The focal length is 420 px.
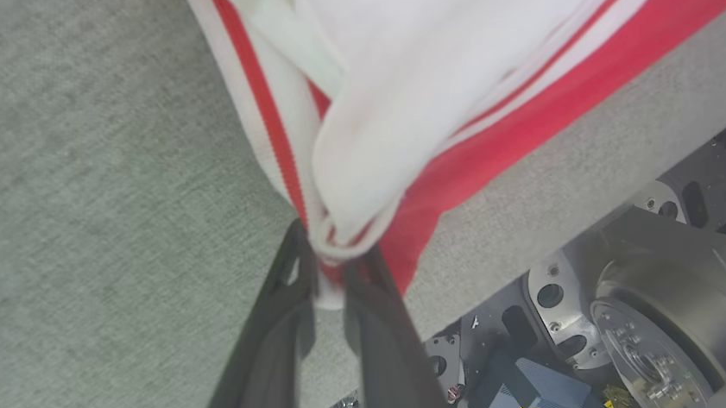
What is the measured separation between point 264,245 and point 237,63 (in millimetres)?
51

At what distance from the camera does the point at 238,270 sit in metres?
0.12

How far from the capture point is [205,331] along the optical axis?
12.6cm

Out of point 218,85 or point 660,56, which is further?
point 660,56

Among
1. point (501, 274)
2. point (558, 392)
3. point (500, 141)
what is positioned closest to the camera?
point (500, 141)

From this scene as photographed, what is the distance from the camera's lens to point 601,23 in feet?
0.36

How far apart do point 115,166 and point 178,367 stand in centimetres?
6.6

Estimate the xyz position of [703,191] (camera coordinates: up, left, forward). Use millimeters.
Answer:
(12, -339, 416)

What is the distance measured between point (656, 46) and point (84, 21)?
6.28 inches

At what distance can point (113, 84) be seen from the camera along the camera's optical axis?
95 mm

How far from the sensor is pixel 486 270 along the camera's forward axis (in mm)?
158

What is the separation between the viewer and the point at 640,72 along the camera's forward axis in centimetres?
13.5

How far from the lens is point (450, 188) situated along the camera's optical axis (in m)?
0.13

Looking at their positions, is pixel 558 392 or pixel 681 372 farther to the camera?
pixel 558 392

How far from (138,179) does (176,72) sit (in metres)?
0.03

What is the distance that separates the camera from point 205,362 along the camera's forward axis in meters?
0.13

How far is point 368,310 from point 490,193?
0.08 meters

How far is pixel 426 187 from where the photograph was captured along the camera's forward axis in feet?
0.40

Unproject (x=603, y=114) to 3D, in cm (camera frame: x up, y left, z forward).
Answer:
(3.0, -8.1, 14.1)

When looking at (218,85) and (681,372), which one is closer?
(218,85)

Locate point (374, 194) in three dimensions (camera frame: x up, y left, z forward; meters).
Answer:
(0.002, -0.003, 0.094)

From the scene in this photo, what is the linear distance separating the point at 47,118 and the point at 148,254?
0.136 ft

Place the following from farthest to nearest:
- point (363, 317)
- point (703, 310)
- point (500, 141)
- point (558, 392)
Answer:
point (558, 392) > point (703, 310) > point (500, 141) > point (363, 317)
